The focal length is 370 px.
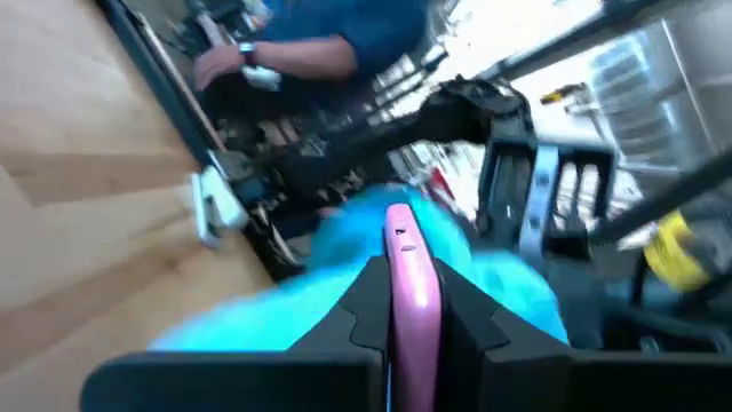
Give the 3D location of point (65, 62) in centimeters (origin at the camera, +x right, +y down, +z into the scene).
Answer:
(-31.6, -15.3, 38.2)

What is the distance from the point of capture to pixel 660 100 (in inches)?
84.17

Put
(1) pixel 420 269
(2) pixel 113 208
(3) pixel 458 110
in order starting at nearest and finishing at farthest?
(1) pixel 420 269, (2) pixel 113 208, (3) pixel 458 110

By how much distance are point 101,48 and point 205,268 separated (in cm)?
32.0

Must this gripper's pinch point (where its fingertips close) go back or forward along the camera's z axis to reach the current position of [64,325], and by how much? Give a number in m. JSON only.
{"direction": "forward", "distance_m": 0.121}

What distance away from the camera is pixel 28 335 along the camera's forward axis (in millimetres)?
208

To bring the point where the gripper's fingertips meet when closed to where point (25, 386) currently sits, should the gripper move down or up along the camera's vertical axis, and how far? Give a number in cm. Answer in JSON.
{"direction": "down", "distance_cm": 7.4}

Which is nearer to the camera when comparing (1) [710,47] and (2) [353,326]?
(2) [353,326]

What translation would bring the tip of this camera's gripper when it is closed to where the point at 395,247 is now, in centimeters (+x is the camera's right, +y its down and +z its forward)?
(-0.3, -0.9, -1.3)

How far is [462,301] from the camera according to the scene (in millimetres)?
76

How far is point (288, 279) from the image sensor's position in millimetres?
614

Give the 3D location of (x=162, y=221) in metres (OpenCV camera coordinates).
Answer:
(-0.222, 0.013, 0.397)

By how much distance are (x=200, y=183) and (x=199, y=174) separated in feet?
0.172

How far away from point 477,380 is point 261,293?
518 mm

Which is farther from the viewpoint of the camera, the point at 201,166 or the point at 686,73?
the point at 686,73

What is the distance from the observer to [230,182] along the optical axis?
568 millimetres

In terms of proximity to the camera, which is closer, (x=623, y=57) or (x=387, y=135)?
(x=387, y=135)

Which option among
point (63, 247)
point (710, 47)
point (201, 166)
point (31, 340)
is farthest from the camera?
point (710, 47)

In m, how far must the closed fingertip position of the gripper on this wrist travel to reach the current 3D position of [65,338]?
0.238

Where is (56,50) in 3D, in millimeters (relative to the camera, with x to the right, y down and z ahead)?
(-322, -163, 378)

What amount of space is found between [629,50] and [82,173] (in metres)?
2.708

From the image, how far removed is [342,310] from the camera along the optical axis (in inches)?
2.79

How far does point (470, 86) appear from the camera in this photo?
45.6 cm

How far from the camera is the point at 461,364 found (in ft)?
0.233

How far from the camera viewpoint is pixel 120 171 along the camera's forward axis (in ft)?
1.219

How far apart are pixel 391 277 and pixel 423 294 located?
0.037 feet

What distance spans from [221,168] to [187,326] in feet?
0.959
